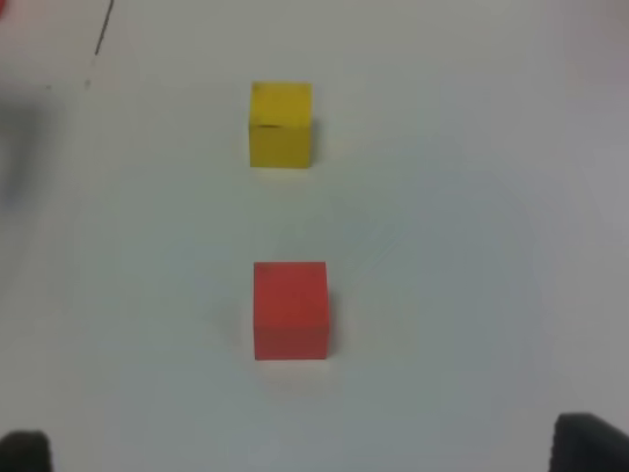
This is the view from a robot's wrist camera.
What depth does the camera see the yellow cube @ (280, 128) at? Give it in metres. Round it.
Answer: The depth is 0.45m.
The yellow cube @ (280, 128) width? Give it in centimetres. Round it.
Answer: Around 4cm, I'd say.
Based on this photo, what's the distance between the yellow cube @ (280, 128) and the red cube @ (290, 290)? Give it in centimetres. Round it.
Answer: Around 13cm.
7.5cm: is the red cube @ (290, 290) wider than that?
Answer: no
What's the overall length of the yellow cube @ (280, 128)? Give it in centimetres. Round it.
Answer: Around 5cm, longest side.
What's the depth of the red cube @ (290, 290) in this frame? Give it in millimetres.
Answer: Approximately 374mm.
